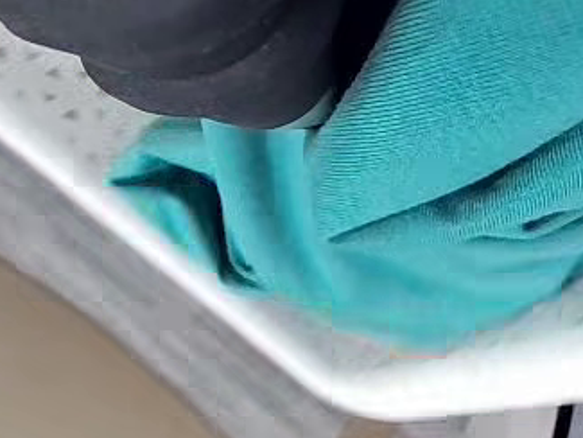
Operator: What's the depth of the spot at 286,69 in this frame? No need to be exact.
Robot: 7 cm
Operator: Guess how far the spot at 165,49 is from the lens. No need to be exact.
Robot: 6 cm
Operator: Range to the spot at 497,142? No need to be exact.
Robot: 8 cm
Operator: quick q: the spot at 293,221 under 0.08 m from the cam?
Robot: no
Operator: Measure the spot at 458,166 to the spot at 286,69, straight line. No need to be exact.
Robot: 3 cm
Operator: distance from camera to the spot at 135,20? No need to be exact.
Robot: 6 cm
